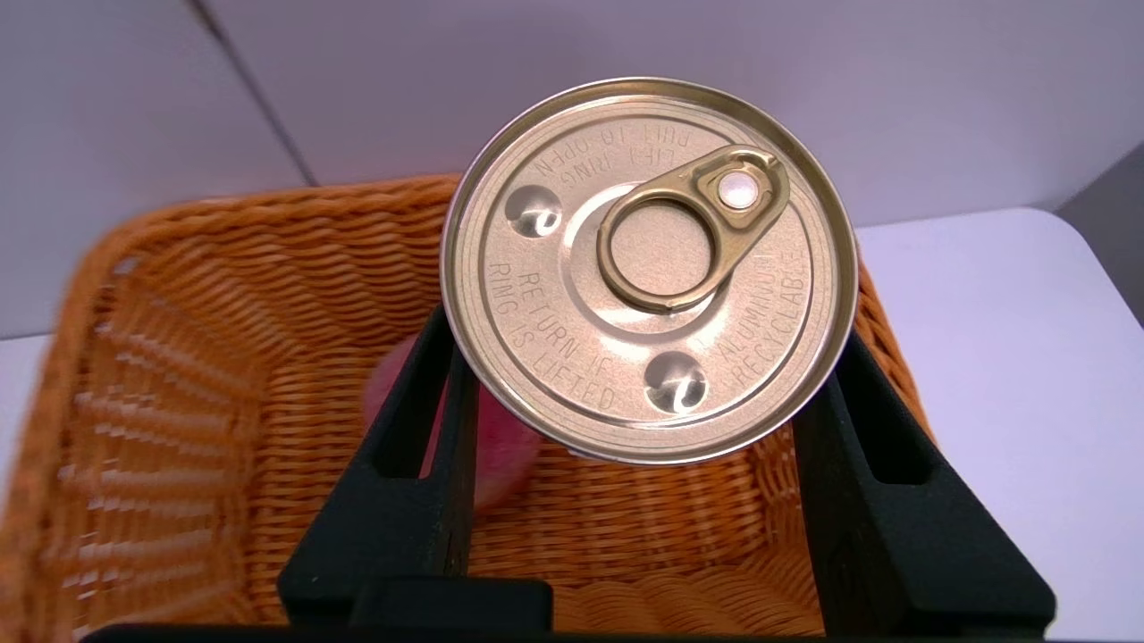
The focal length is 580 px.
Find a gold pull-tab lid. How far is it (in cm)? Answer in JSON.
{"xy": [728, 186], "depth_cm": 9.6}
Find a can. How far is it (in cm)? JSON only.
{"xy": [649, 251], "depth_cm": 9.4}
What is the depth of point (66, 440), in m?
0.195
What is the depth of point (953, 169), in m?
0.293
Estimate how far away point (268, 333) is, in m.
0.271
